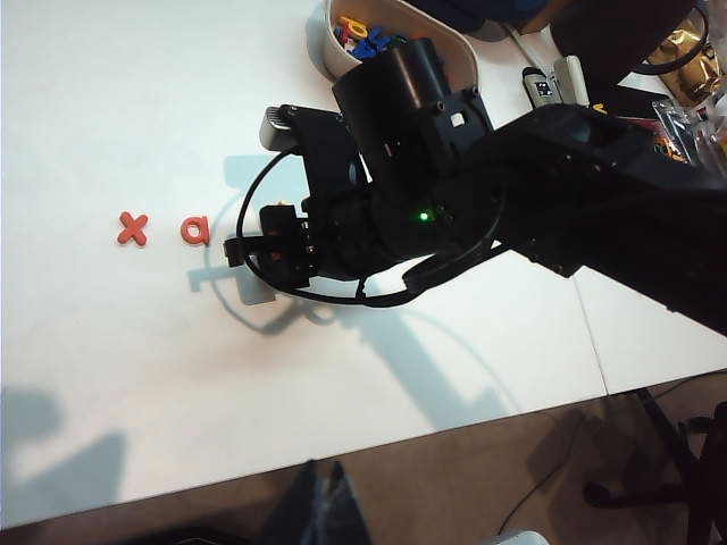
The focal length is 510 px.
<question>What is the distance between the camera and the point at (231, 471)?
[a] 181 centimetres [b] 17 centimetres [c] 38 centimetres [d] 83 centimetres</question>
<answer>c</answer>
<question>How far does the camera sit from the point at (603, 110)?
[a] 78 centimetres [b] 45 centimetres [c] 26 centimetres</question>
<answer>a</answer>
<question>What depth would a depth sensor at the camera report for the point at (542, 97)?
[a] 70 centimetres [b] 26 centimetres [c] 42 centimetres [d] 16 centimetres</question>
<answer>a</answer>
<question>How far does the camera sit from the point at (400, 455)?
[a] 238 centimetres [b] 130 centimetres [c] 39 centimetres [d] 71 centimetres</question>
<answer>b</answer>
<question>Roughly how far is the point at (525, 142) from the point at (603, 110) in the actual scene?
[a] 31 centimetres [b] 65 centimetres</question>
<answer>b</answer>
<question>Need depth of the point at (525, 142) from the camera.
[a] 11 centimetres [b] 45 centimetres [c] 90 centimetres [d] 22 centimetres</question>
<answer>d</answer>
